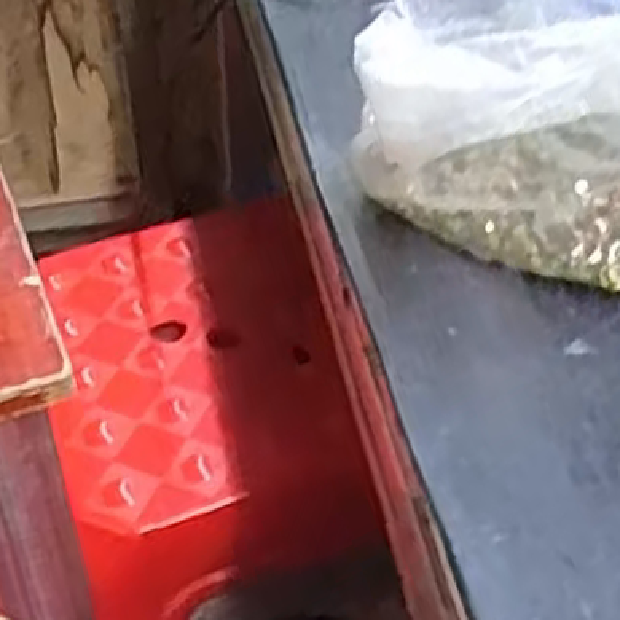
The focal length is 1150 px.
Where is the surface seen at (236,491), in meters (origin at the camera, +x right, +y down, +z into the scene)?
(-0.048, 0.119, 0.753)

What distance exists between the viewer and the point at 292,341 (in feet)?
2.763

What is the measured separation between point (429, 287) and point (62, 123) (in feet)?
3.245

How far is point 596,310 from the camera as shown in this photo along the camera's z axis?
1.633 feet

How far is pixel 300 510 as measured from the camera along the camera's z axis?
774 mm

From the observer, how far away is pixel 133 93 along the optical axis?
1.387 meters

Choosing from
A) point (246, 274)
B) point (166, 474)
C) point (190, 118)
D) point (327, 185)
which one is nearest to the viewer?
point (327, 185)

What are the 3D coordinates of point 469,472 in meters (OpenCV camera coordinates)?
(0.059, 0.060, 0.429)

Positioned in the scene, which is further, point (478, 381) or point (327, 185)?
point (327, 185)

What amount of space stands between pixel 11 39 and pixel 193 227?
0.504m

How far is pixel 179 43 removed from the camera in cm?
132.8

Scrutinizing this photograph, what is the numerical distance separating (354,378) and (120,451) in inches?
11.35

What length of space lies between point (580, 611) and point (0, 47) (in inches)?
43.04

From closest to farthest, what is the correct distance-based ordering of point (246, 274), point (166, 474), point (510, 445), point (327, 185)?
point (510, 445)
point (327, 185)
point (166, 474)
point (246, 274)

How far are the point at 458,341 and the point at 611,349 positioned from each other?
6.3 cm

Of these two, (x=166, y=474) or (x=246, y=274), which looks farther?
(x=246, y=274)

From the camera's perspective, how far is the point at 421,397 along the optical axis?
0.455m

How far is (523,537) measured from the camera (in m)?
0.412

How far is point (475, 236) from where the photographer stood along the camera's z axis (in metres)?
0.520

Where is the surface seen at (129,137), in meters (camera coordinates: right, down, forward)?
(-0.226, -0.216, 1.434)

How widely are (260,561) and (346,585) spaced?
0.281 ft

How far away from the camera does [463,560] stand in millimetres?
402

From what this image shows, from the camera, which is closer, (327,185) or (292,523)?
(327,185)
